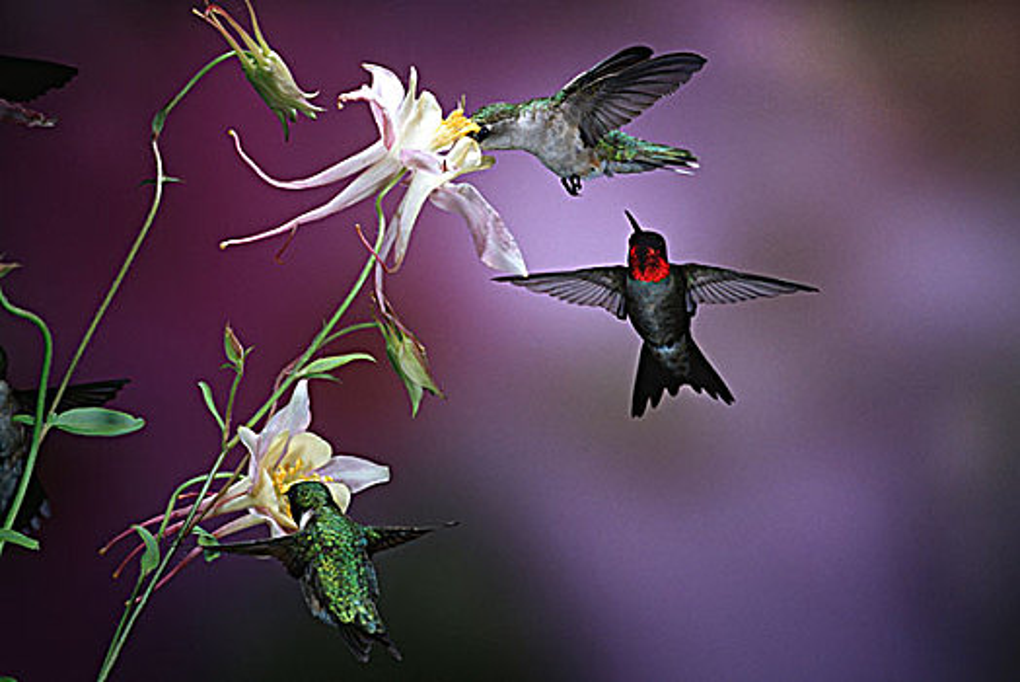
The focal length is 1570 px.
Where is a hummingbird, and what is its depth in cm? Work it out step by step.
Pixel: (660, 308)
Edge pixels: (497, 277), (816, 289)
Size in pixels = sqrt((816 - 497)**2 + (289 - 277)**2) = 319 px
Actual size ~ 11.8 cm
Distance from the camera = focal length * actual size / size in pixels = 1570 * 11.8 / 319 = 58.1 cm
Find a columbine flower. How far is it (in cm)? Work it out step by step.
Pixel: (419, 158)
Edge pixels: (236, 135), (516, 244)
Size in pixels = sqrt((516 - 236)**2 + (244 - 135)**2) = 300 px
Actual size ~ 8.1 cm
Distance from the camera = focal length * actual size / size in pixels = 1570 * 8.1 / 300 = 42.4 cm
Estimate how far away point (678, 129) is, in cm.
60.8
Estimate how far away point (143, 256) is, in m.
0.57
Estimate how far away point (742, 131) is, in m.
0.61
